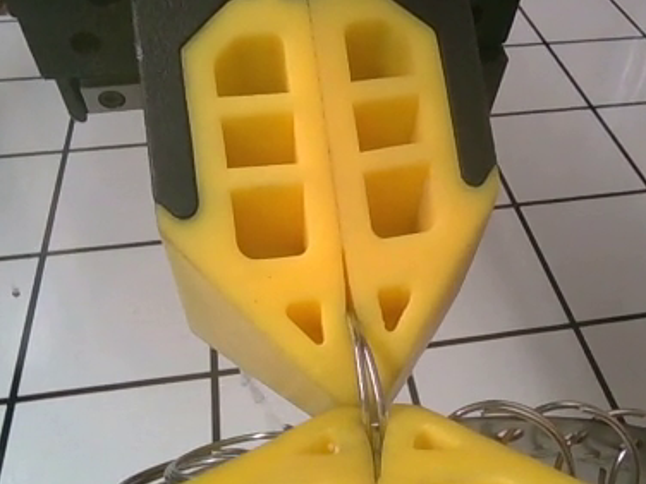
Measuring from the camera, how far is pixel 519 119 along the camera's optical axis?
513 millimetres

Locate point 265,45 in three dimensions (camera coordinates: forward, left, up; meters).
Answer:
(0.103, 0.009, 0.030)

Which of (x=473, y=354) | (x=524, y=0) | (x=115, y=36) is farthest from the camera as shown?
(x=524, y=0)

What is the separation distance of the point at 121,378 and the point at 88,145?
7.99 inches

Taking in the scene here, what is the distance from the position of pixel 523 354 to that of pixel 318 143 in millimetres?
298

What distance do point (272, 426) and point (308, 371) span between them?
0.258 meters

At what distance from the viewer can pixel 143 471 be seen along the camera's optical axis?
325 millimetres

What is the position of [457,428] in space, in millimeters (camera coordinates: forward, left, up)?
(83, -16, -23)

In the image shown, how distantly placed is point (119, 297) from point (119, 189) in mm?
93

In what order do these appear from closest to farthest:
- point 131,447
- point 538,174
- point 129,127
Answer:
1. point 131,447
2. point 538,174
3. point 129,127

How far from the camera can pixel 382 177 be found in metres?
0.101

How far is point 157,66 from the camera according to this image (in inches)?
3.96

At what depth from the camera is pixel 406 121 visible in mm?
106

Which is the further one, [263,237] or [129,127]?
[129,127]

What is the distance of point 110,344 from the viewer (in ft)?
1.230

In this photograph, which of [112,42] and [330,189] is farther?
[112,42]

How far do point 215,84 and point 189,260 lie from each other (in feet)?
0.087

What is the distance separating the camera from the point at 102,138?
0.497 meters

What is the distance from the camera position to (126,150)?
488mm

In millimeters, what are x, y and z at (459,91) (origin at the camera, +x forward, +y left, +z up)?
(104, -21, 24)

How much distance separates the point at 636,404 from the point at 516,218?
141 millimetres

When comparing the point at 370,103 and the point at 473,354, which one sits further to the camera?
the point at 473,354

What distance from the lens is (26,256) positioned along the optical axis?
41.9cm
